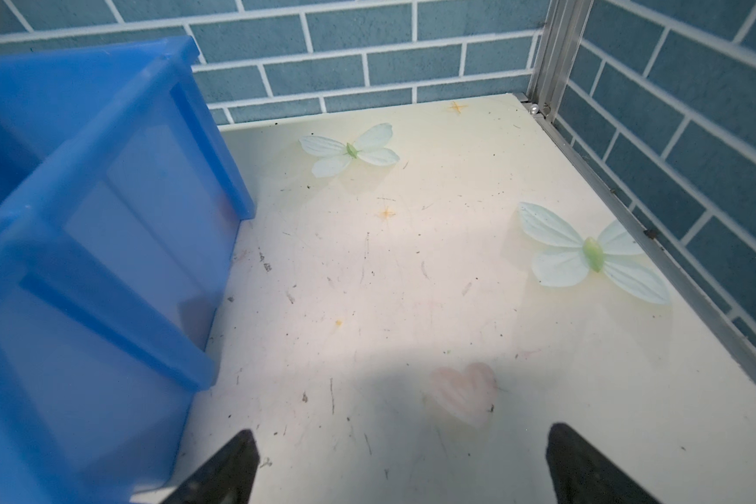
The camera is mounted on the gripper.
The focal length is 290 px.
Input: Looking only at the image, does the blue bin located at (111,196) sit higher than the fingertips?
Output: Yes.
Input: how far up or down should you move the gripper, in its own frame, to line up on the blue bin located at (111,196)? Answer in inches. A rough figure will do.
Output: 2 in up.
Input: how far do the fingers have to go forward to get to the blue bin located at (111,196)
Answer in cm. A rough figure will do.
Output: 6 cm.
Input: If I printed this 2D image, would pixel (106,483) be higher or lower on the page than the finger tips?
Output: Lower.
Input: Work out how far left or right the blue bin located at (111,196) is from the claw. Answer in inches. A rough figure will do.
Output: 5 in to the left.
